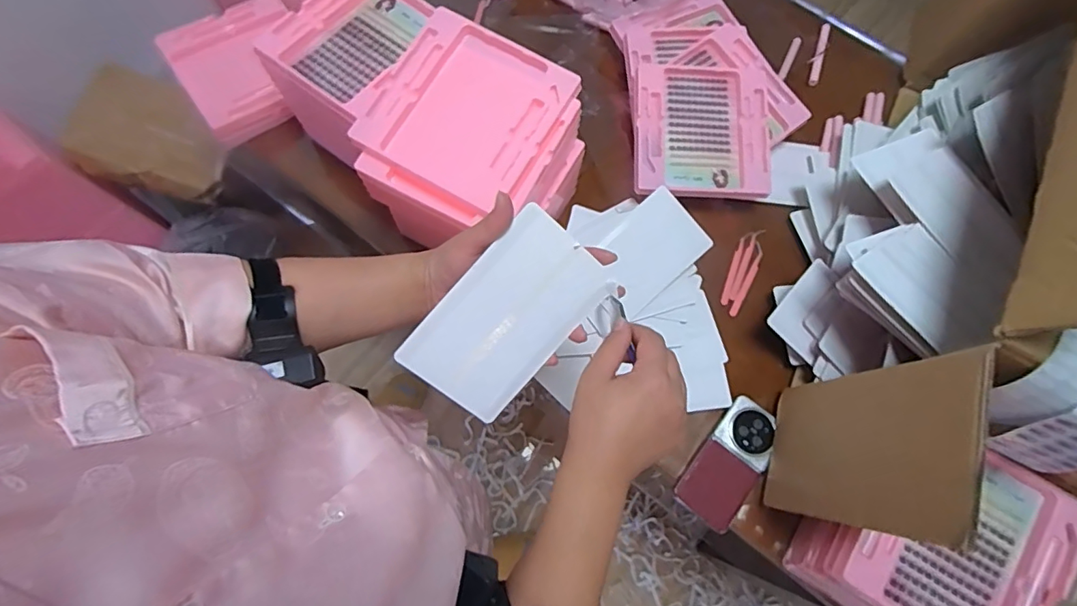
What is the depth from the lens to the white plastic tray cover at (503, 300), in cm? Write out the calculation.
Edges: (573, 240), (438, 392)
Real span parallel to the image plane: about 17.7 cm
Span in the image = sqrt((573 - 438)^2 + (392 - 240)^2) = 203 px
Focal length: about 520 px
Distance = focal length * real span / span in the image = 520 * 17.7 / 203 = 45.3 cm
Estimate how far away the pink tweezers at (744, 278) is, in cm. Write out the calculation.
Edges: (758, 230), (730, 316)
Real span parallel to the image plane: about 13.0 cm
Span in the image = sqrt((758 - 730)^2 + (316 - 230)^2) = 90 px
Distance = focal length * real span / span in the image = 520 * 13.0 / 90 = 75.1 cm
